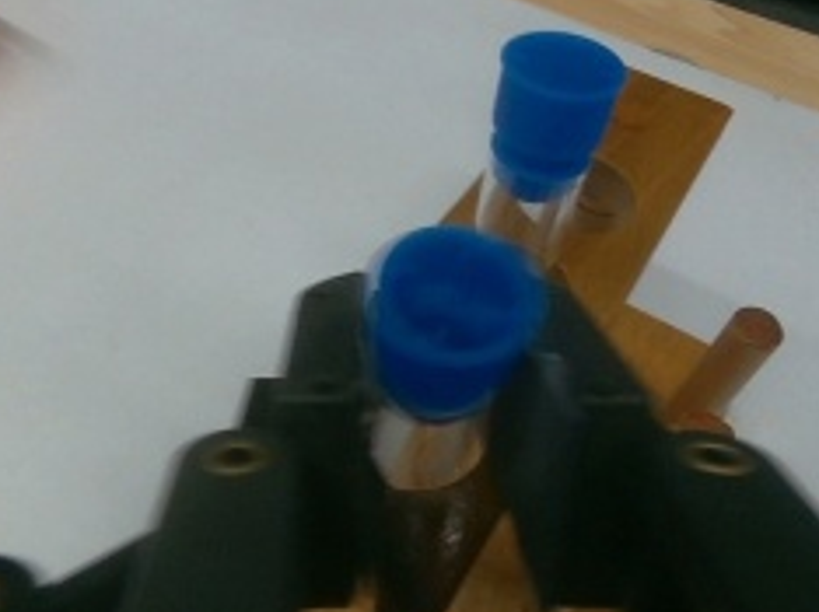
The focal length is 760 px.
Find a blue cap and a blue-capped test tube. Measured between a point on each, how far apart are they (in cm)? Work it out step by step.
Blue cap: pixel (456, 299), depth ≈ 8.3 cm
Blue-capped test tube: pixel (565, 71), depth ≈ 9.8 cm
Difference across the image ≈ 3.4 cm
Depth difference = 9.8 - 8.3 = 1.5 cm
Straight-line distance = √(difference across the image² + depth difference²) = √(3.4² + 1.5²) = 3.7 cm
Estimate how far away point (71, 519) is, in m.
0.187
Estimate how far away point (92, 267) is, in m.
0.239
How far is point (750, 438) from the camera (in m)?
0.208
